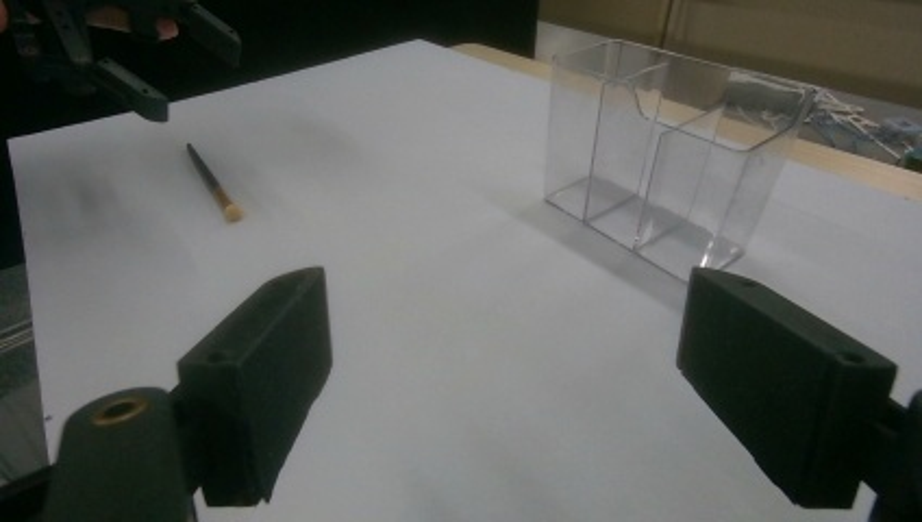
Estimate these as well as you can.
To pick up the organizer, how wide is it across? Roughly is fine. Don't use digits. Thirteen centimetres
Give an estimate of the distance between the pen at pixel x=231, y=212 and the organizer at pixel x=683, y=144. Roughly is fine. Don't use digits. Thirty centimetres
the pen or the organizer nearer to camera The organizer
